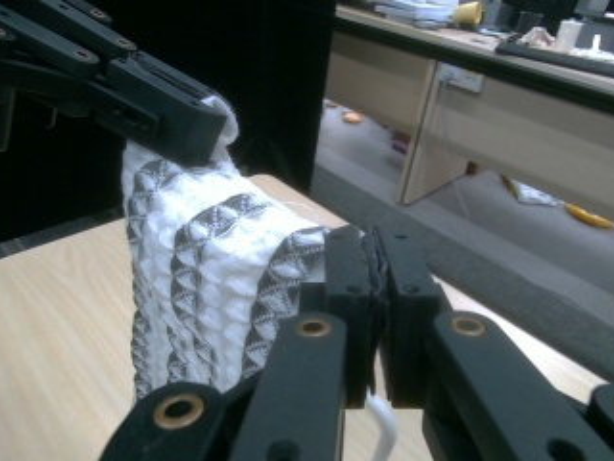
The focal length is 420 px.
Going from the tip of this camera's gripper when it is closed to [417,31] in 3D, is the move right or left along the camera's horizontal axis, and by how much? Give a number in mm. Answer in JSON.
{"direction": "right", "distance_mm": 297}

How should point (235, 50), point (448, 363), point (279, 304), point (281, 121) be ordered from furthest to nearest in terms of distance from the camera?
point (281, 121), point (235, 50), point (279, 304), point (448, 363)

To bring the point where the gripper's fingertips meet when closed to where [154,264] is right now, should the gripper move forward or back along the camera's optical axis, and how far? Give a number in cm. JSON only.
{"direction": "forward", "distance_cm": 3.1}

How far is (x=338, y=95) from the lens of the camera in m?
2.014

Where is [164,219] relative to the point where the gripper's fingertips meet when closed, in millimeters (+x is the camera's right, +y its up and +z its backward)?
(-63, 10, -35)

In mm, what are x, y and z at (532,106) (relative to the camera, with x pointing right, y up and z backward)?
(769, 422, -1382)

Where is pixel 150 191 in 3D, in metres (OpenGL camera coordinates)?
(-0.056, 0.014, -0.154)

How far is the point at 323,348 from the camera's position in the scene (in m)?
0.064

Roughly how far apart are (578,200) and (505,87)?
1.533 ft

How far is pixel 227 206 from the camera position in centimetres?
13.5

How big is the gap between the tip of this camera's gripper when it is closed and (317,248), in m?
0.011

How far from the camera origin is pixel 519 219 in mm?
1911

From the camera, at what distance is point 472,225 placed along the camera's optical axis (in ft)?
6.027

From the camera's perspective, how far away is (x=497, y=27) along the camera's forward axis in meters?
1.588

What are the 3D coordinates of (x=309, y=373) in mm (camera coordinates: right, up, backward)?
(0, -20, -58)

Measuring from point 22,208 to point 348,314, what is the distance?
1079 millimetres

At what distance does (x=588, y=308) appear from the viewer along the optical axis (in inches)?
57.38

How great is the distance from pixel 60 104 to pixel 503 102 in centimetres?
158.0

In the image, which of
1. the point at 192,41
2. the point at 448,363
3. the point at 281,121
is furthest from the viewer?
the point at 281,121

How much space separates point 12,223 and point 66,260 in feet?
1.783

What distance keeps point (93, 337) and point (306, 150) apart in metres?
1.225

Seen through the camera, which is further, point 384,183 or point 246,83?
point 384,183

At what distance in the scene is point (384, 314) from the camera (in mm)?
83

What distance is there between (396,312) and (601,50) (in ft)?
6.816

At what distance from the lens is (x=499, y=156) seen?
60.66 inches

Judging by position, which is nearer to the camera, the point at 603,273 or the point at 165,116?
the point at 165,116

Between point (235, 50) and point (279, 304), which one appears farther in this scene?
point (235, 50)
